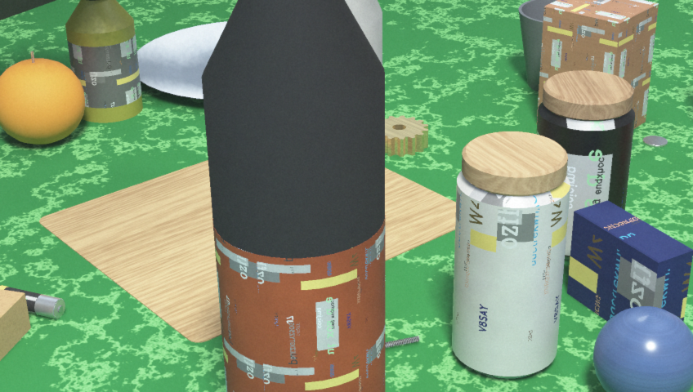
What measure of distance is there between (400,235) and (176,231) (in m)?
0.17

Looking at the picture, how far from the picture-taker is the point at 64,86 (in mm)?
1015

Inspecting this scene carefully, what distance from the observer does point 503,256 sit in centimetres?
67.4

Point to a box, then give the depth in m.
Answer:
[625, 263], 0.742 m

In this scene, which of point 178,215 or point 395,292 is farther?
point 178,215

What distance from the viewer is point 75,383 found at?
0.72 metres

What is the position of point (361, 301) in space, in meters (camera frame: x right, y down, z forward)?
(0.008, 0.053, 0.576)

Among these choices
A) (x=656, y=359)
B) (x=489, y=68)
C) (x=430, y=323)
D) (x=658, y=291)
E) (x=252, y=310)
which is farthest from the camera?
(x=489, y=68)

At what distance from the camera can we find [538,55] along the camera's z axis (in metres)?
1.11

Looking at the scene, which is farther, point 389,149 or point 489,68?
point 489,68

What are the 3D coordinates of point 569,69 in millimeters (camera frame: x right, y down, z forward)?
(198, -112, 1021)

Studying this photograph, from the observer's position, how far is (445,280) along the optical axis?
2.708 ft

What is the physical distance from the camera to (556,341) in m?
0.72

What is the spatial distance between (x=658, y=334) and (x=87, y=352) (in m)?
0.36

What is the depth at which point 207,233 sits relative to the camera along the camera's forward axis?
892 mm

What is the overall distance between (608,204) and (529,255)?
0.439 ft

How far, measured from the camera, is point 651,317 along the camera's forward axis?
2.191 feet

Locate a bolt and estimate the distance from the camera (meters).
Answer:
(402,341), 0.751 meters

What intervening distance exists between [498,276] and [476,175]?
2.50 inches
